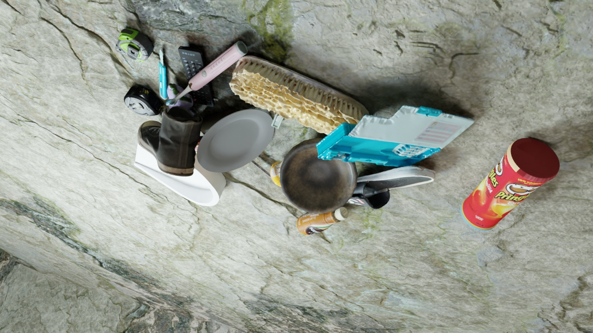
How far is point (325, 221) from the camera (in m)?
1.103
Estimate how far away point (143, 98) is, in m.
0.923
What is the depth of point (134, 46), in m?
0.795
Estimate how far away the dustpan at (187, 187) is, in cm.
115.7
